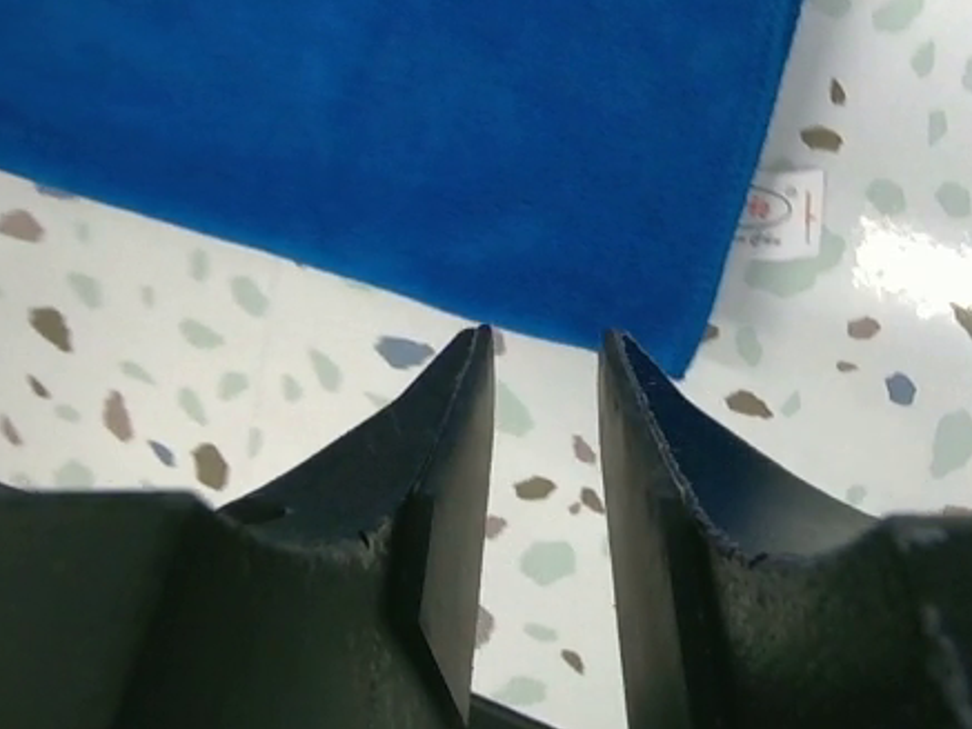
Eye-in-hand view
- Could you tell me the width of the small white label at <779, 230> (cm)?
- A gripper closing on the small white label at <779, 230> needs an opening of about 2.0 cm.
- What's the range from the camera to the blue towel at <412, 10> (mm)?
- The blue towel at <412, 10> has a depth from the camera of 240 mm.
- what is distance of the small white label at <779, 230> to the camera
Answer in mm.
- The small white label at <779, 230> is at a depth of 237 mm.
